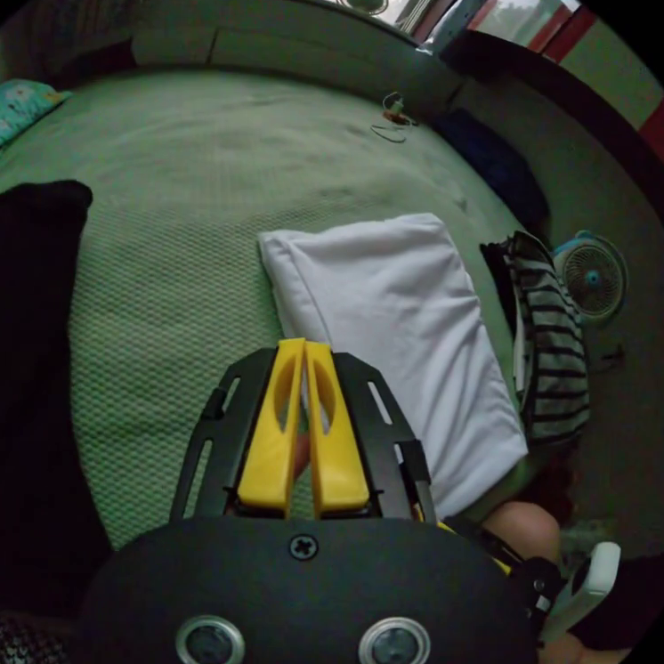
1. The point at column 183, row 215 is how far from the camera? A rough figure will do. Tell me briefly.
The point at column 183, row 215 sits 0.28 m from the camera.
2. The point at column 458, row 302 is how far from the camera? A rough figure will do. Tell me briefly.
The point at column 458, row 302 sits 0.36 m from the camera.
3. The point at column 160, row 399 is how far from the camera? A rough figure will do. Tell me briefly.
The point at column 160, row 399 sits 0.19 m from the camera.
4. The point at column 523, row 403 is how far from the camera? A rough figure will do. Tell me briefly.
The point at column 523, row 403 sits 0.38 m from the camera.
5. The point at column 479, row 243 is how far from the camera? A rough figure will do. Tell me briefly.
The point at column 479, row 243 sits 0.58 m from the camera.
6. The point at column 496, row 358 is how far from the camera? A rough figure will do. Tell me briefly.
The point at column 496, row 358 sits 0.41 m from the camera.
